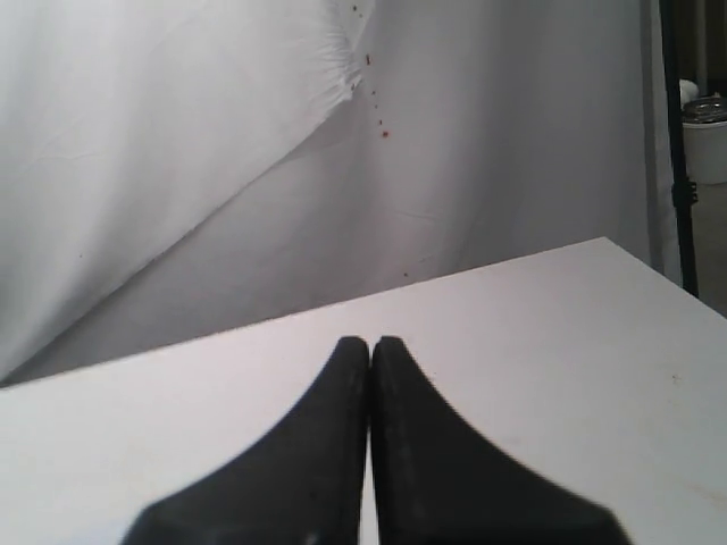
is the point at column 617, row 369 nearer to camera compared to the point at column 307, row 453
Answer yes or no. no
Need depth of the point at column 352, row 504 from the camera. [mm] 58 mm
Distance from camera: which is greater, the point at column 483, row 74 or the point at column 404, row 418? the point at column 483, row 74
